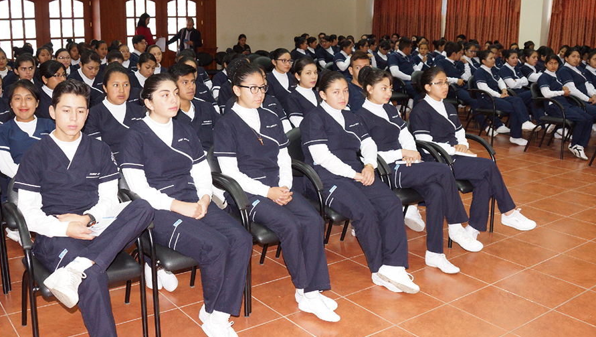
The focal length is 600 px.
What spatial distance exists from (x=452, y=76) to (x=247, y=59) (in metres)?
4.30

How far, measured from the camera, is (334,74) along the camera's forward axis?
146 inches

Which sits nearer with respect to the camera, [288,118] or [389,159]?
[389,159]

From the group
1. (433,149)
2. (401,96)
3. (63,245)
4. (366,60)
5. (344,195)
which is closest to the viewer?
(63,245)

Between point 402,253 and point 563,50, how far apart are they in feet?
23.1

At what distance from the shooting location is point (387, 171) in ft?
12.1

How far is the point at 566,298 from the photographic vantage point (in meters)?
3.31

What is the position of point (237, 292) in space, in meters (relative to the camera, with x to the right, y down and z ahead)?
(-0.28, 0.57, 2.76)

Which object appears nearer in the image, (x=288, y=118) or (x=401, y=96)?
(x=288, y=118)

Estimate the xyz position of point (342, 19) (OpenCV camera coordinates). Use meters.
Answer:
(1.10, -3.71, 14.99)

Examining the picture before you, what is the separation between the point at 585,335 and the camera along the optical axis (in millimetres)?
2925

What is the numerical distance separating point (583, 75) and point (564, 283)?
4627 mm

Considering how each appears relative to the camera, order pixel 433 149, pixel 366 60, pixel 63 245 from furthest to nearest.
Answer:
1. pixel 366 60
2. pixel 433 149
3. pixel 63 245

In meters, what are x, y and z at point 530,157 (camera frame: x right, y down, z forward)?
(2.53, -0.13, 6.66)

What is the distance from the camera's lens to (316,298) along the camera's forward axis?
3.07 metres

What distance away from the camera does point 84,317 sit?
239 centimetres

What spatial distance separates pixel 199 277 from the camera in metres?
3.50

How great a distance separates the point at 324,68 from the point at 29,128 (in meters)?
6.73

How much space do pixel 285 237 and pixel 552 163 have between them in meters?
4.33

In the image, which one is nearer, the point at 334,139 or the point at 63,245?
the point at 63,245

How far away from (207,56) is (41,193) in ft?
31.6

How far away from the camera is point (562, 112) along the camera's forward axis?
20.9ft

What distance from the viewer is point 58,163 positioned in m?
2.65
